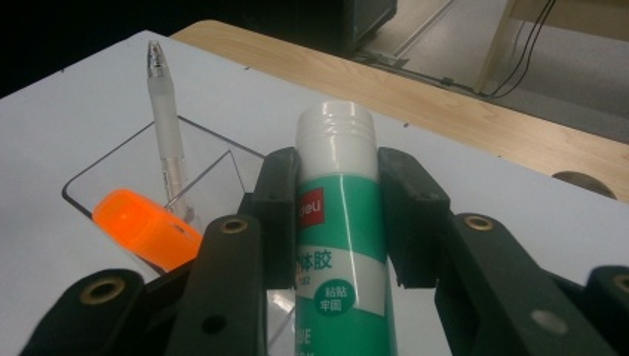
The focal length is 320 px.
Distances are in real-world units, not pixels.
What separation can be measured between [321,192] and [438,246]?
0.106 ft

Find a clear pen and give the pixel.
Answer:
(166,126)

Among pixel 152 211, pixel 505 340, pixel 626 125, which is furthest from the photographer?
pixel 626 125

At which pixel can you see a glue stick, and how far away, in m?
(337, 245), 0.079 m

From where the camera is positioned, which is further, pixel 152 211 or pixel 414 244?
pixel 152 211

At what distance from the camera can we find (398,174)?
85mm

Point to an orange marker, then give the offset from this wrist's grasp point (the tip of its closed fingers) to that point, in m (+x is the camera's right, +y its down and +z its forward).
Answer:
(144, 229), offset (-0.060, 0.009, -0.015)

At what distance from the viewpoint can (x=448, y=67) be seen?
63.75 inches

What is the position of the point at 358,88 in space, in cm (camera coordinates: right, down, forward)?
(5.2, -10.5, 37.9)

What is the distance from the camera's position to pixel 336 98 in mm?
368

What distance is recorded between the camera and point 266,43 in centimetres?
46.3

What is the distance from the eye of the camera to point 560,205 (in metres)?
0.237

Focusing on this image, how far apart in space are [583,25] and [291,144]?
51.83 inches

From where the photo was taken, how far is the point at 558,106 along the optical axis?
1371 mm

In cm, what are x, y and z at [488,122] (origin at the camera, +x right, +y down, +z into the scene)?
(18.0, -5.7, 33.0)

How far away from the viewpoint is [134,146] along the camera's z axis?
15.5cm

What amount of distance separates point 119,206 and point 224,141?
0.194 feet

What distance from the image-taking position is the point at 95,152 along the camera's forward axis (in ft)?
0.981

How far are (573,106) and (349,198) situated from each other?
5.634ft

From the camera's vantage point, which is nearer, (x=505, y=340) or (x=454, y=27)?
(x=505, y=340)
